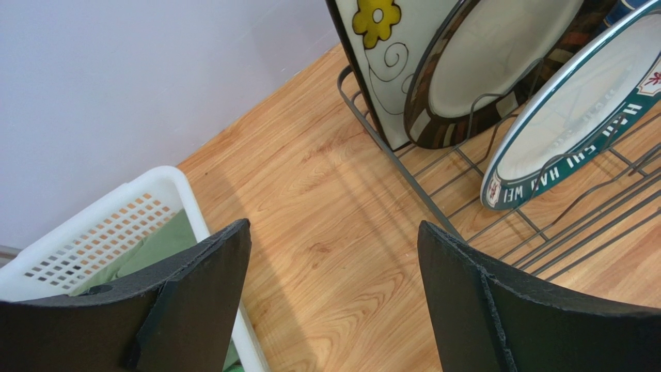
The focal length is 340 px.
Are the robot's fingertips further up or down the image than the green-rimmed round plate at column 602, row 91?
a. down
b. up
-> a
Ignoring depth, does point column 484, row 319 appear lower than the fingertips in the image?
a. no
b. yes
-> b
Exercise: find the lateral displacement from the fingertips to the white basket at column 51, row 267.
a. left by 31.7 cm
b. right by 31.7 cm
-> a
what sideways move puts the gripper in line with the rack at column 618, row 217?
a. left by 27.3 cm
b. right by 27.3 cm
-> b
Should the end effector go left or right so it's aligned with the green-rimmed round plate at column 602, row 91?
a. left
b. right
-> b
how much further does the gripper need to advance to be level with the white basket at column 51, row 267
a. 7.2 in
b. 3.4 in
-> b
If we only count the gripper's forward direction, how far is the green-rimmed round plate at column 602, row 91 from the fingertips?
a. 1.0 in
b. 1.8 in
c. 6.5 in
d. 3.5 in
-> c
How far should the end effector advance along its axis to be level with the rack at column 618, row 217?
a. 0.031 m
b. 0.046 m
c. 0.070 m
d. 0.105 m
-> d
